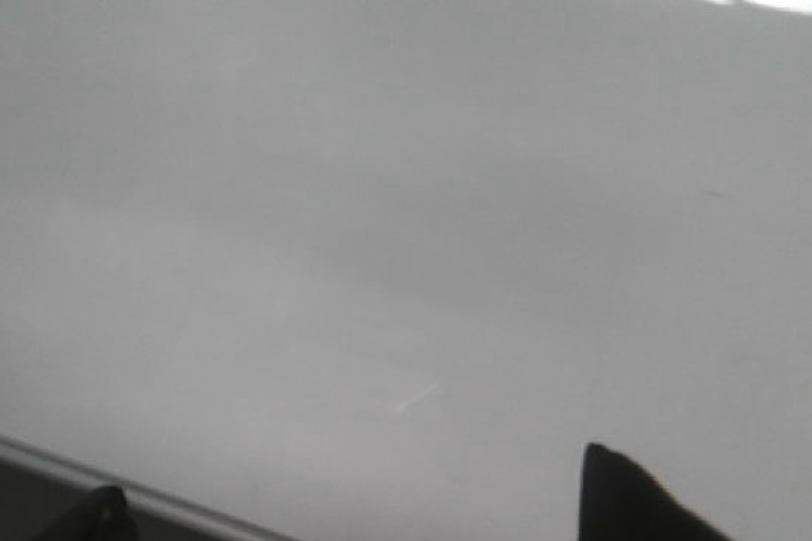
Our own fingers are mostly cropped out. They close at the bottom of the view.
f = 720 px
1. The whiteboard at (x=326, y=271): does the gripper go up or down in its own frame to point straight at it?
down
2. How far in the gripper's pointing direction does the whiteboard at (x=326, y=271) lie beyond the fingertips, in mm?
~231 mm
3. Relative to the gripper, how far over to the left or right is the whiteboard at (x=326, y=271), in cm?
1.5 cm to the left
